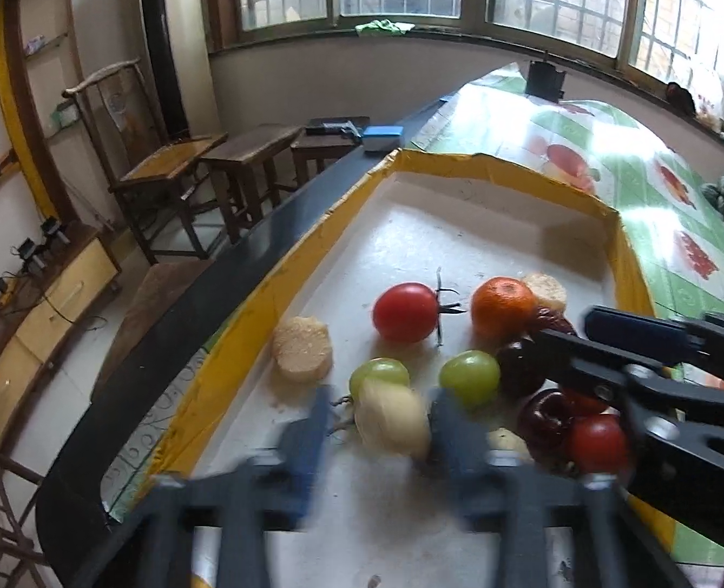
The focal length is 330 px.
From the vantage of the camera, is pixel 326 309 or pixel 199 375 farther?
pixel 326 309

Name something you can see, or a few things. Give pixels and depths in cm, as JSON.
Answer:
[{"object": "dark fruits", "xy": [545, 421], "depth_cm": 11.5}]

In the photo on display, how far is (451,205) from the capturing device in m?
0.24

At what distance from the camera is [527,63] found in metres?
0.91

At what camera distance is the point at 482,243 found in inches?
8.65

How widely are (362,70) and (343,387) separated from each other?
1.46 metres

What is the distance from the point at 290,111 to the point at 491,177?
1559 millimetres

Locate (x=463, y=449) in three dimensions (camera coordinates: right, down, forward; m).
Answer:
(0.025, 0.039, 0.075)

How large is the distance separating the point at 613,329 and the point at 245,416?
17.1cm

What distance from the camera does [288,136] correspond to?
116.7cm

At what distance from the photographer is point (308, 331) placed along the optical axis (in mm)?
154

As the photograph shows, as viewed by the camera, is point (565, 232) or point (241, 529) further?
point (565, 232)

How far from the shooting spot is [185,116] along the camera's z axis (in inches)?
50.83

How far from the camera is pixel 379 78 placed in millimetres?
1209

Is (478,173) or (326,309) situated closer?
(326,309)

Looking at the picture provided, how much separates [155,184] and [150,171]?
0.378 ft

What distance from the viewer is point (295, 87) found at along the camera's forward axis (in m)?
1.37

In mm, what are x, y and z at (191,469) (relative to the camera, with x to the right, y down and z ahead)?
(-73, 72, 113)
